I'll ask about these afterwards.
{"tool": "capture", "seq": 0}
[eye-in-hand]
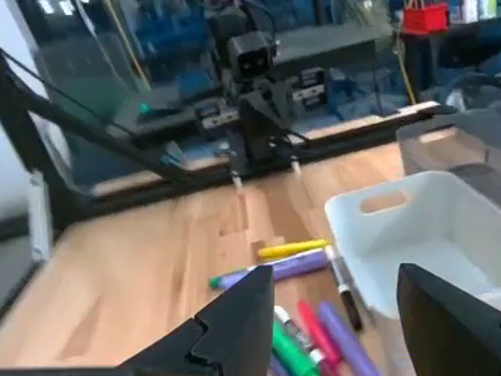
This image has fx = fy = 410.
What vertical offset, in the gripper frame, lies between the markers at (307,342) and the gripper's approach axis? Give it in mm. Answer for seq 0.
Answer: down: 171 mm
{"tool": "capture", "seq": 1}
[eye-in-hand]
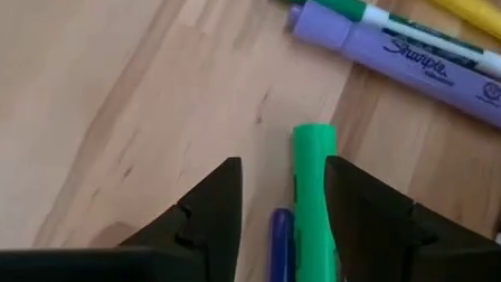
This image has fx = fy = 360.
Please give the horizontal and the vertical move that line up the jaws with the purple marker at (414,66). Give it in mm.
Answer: right: 60 mm, up: 18 mm
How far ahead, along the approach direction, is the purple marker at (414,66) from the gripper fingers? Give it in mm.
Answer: 60 mm
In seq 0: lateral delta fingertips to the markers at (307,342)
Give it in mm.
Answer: left: 7 mm
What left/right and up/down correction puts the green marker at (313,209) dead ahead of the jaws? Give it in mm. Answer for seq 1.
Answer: right: 12 mm, down: 28 mm
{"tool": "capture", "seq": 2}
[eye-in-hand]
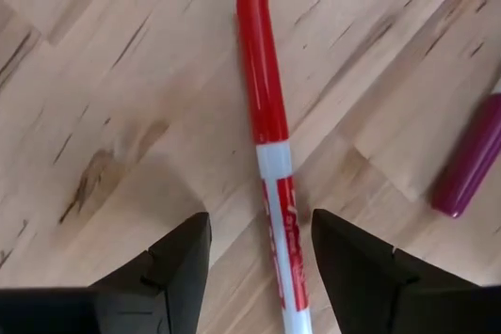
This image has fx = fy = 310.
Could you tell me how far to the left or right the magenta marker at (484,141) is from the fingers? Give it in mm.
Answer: right: 77 mm
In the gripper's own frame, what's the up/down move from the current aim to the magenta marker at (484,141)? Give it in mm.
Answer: up: 28 mm
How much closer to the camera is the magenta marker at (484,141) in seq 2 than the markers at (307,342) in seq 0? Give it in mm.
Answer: 240 mm
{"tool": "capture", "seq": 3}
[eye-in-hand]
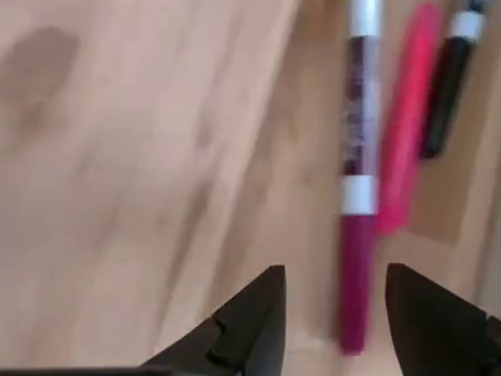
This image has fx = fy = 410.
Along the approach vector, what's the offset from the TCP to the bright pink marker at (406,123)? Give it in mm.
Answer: 52 mm
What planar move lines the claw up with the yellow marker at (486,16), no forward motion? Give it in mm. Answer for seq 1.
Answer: right: 100 mm, up: 37 mm
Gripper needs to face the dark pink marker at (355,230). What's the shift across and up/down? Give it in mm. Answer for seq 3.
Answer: right: 7 mm, up: 2 mm
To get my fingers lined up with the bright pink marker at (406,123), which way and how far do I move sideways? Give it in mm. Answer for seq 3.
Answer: right: 27 mm
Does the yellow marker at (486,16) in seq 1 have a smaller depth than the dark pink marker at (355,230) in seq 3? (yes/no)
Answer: no
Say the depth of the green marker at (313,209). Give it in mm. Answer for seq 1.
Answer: 137 mm
